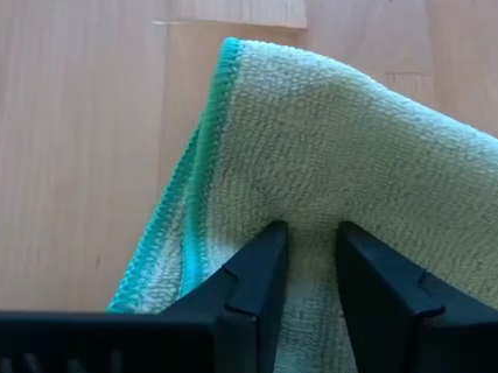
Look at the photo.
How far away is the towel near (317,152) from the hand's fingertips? 2.6 centimetres
